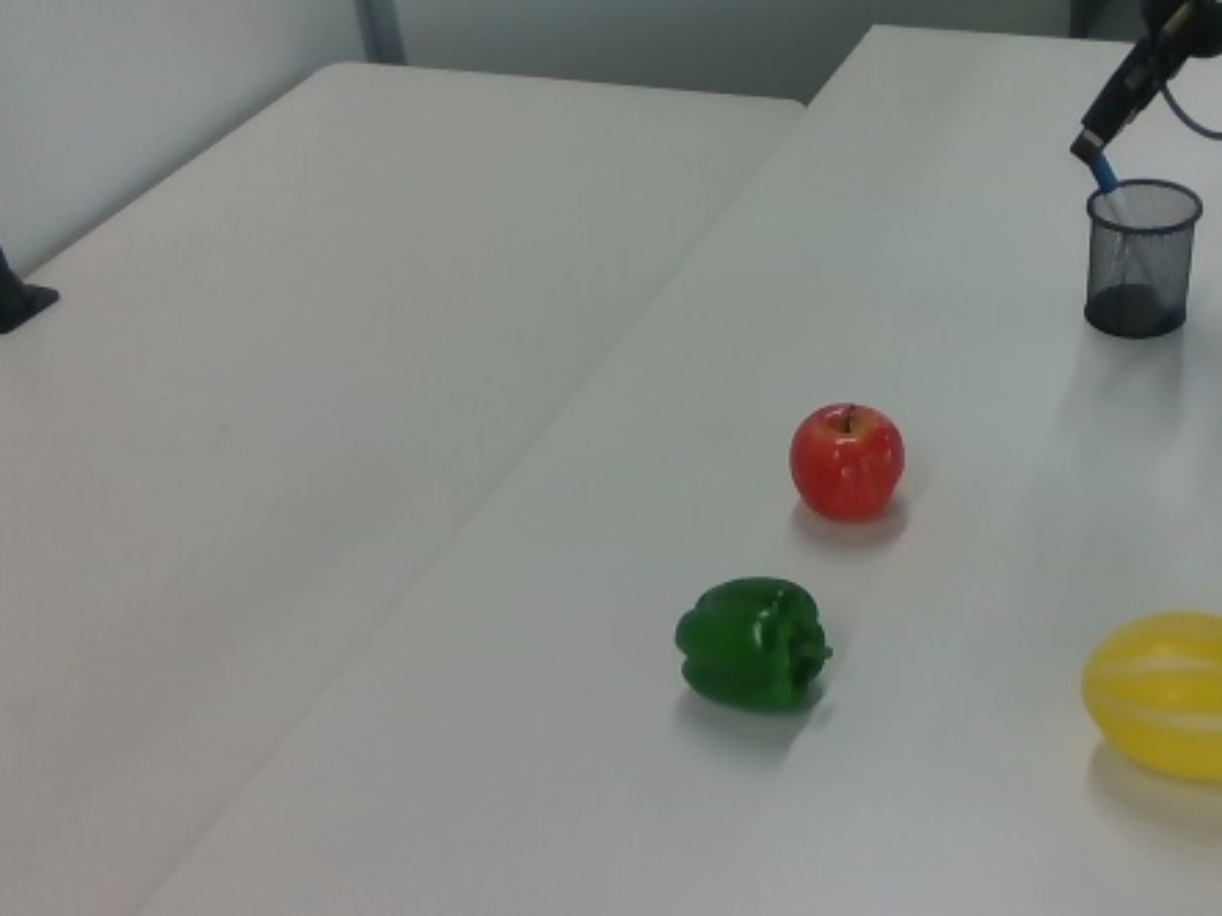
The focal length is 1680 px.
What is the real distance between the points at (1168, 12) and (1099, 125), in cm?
9.7
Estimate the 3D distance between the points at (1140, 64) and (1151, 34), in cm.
2.3
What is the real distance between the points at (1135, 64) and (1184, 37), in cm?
4.3
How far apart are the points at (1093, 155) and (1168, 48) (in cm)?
11.4
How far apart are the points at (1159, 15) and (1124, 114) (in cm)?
7.2
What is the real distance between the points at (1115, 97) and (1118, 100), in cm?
0.3
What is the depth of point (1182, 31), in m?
1.179
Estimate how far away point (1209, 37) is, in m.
1.177
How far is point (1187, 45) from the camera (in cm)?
118.6
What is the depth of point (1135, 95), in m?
1.194
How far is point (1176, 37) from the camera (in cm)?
118.4
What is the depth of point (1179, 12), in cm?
117.1
